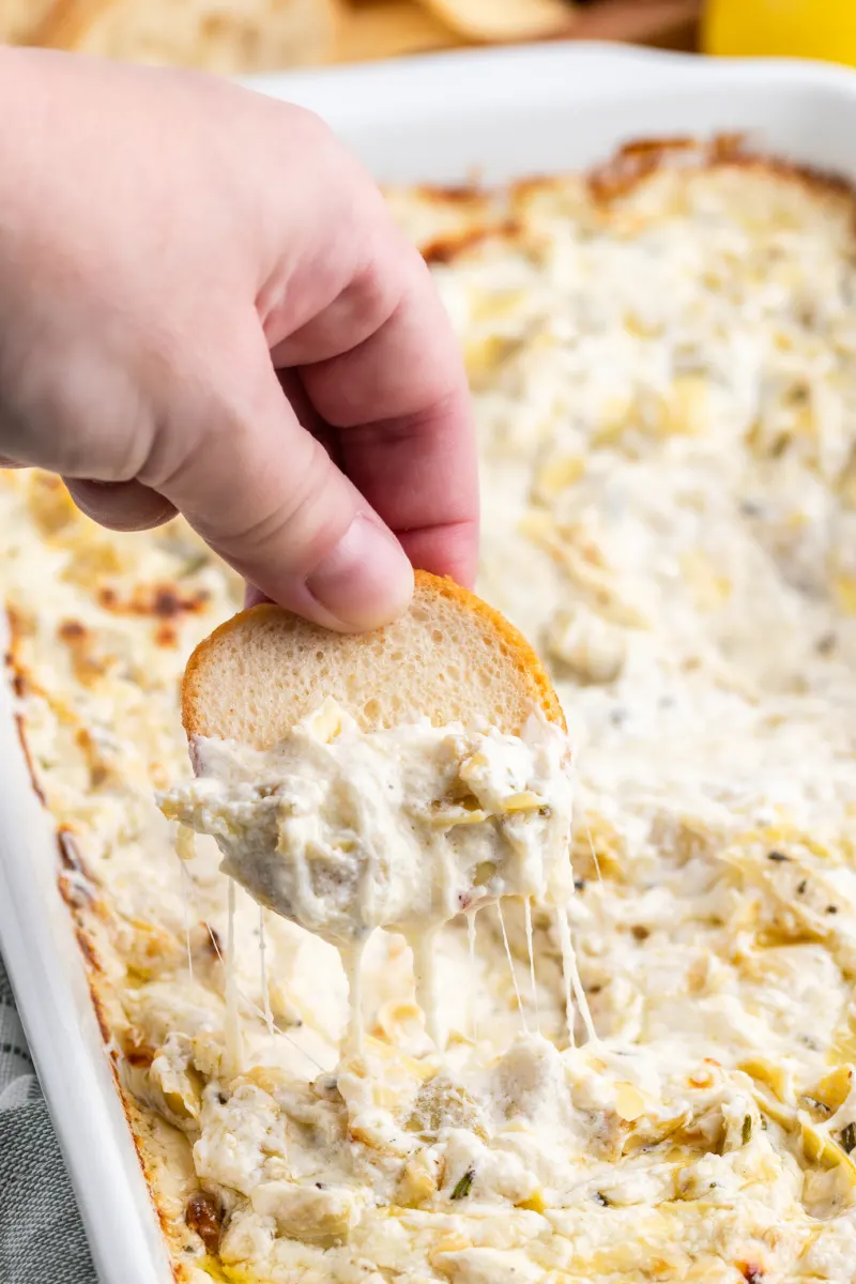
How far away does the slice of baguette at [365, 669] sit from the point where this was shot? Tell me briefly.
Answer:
Around 0.343 meters.
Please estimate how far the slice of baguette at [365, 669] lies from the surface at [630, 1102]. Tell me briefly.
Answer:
Roughly 0.078 meters.
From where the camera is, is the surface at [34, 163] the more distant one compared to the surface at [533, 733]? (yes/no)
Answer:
no
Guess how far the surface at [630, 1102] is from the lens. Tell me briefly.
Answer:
Roughly 0.329 meters from the viewpoint.
